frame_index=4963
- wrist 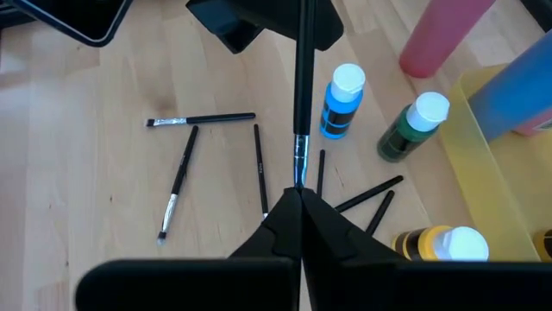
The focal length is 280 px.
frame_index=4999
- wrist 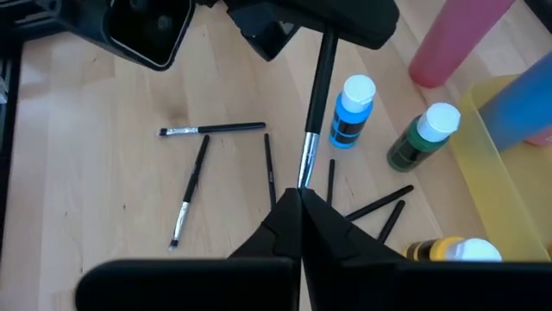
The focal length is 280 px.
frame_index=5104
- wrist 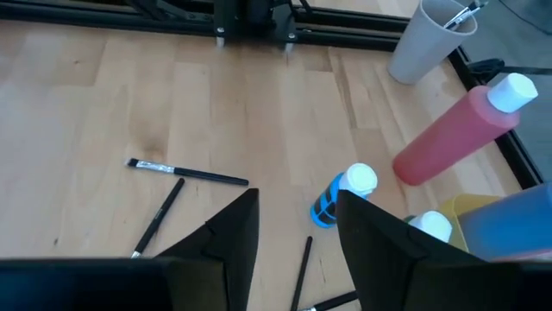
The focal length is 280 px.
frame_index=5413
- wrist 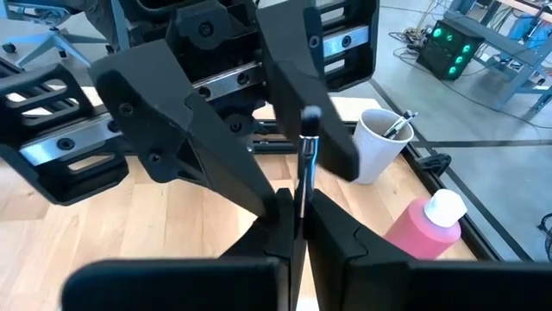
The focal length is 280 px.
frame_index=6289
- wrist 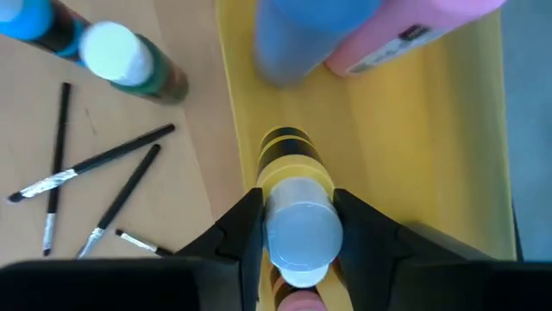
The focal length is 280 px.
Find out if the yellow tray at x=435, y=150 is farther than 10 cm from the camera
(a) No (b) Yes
b

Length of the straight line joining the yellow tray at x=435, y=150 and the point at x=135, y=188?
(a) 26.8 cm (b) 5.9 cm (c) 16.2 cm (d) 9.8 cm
a

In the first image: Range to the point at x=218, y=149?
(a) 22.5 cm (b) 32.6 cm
b

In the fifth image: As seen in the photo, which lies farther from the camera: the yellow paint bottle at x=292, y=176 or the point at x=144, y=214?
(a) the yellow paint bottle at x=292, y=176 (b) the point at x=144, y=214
b

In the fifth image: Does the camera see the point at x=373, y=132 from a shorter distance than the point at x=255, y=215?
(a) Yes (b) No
b

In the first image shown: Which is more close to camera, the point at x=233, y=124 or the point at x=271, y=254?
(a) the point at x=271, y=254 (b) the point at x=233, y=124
a

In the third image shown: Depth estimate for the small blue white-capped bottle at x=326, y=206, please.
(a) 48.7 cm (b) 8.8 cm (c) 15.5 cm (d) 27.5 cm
d

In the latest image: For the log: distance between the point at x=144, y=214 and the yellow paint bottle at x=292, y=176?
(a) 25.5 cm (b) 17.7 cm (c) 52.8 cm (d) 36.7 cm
b

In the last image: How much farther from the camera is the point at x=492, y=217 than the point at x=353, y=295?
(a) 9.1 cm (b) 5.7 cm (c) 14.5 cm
c

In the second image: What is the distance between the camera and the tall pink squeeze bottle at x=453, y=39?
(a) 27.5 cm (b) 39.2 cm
a

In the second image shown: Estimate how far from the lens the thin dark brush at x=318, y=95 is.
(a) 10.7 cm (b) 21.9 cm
a

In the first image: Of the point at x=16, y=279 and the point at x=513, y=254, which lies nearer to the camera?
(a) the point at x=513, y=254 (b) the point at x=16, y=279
a

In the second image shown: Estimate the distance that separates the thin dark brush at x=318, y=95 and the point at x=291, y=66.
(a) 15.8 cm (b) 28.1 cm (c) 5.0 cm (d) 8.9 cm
b

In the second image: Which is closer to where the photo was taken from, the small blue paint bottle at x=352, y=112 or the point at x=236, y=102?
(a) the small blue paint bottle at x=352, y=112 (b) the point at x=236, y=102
a

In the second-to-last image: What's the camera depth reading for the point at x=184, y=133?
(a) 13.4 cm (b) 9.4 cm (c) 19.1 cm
b

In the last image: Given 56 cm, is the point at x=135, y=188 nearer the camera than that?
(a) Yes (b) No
a

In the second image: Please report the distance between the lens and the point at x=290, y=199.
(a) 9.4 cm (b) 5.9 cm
a

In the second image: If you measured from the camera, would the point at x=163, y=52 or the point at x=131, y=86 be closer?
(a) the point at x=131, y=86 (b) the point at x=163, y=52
b

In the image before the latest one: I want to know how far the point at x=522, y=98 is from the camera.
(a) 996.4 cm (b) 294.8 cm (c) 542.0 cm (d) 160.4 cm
b

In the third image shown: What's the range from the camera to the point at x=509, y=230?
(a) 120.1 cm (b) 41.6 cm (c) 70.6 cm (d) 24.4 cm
d

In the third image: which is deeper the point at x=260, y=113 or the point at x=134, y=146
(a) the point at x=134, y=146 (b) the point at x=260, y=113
b

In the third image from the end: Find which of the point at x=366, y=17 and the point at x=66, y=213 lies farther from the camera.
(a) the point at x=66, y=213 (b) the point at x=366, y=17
b

